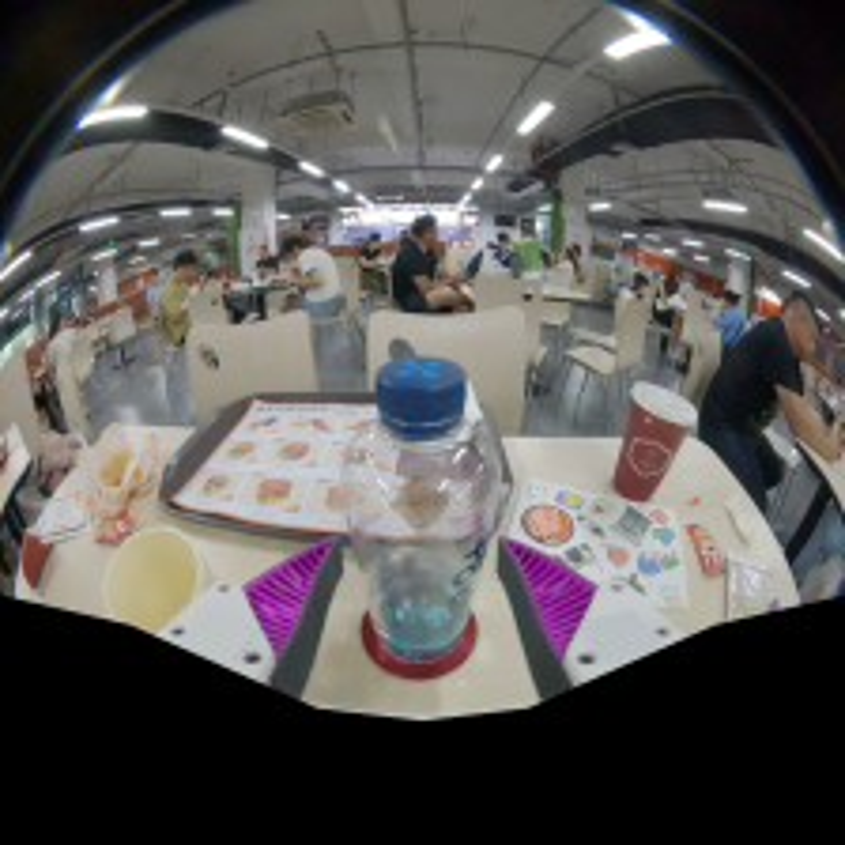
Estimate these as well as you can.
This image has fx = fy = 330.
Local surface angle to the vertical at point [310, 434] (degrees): 90
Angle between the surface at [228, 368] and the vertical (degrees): 12
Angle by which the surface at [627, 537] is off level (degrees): 1
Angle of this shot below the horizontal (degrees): 31
